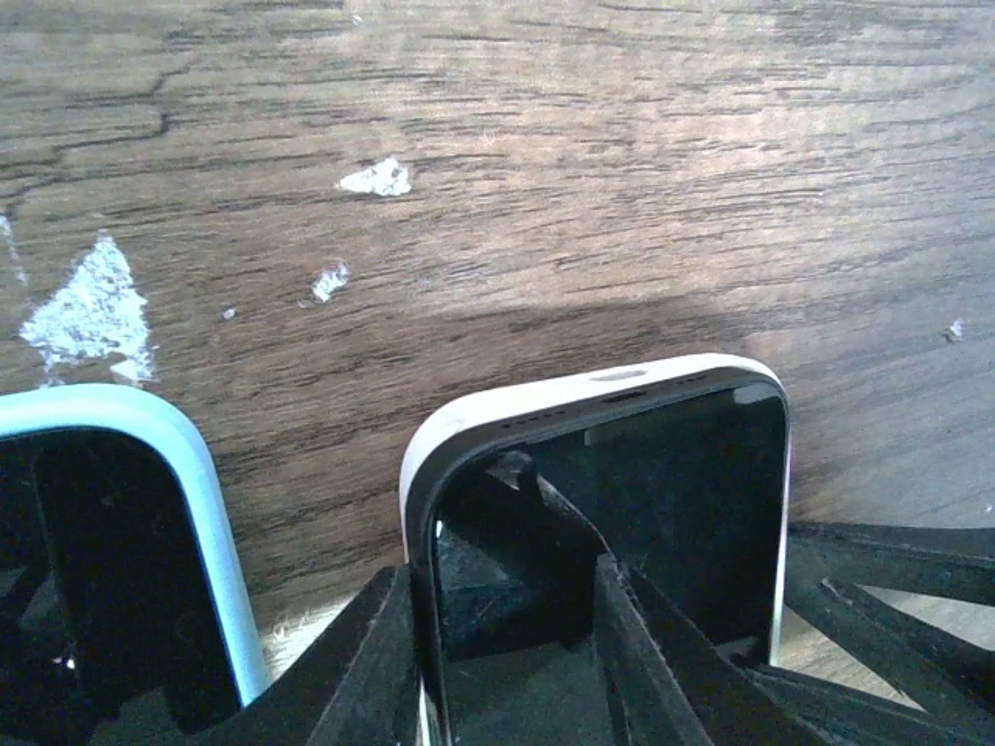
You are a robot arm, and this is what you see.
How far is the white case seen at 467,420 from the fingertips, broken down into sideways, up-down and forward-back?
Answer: left 6 mm, up 26 mm, forward 10 mm
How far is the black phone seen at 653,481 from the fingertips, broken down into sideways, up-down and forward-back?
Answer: right 24 mm, up 15 mm, forward 11 mm
